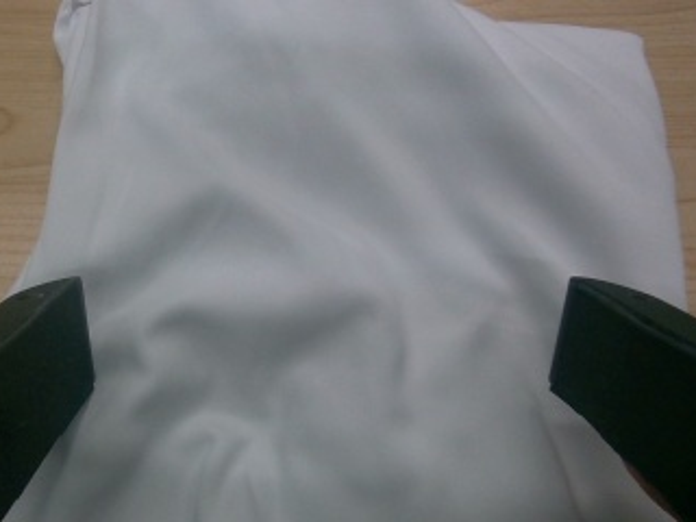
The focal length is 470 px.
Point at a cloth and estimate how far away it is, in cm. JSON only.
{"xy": [342, 249], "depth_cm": 9.4}
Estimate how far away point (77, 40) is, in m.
0.141
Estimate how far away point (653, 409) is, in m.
0.067
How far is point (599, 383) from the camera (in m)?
0.076
